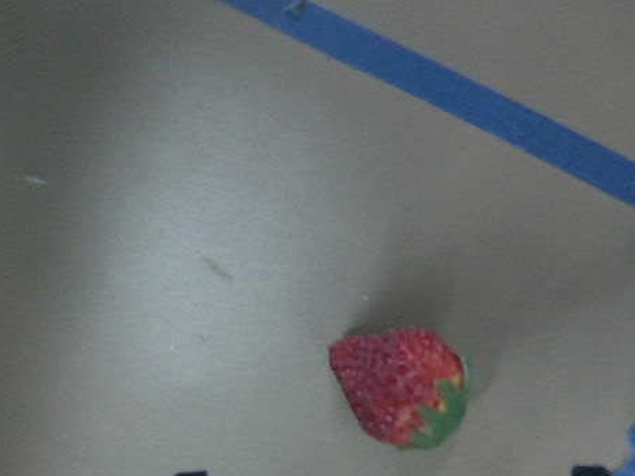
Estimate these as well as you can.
camera-to-spot at (x=166, y=364) distance: 194 mm.
the spot at (x=455, y=125)/the spot at (x=180, y=461) closer to camera: The spot at (x=455, y=125).
the spot at (x=26, y=18) z distance from camera: 180 mm.
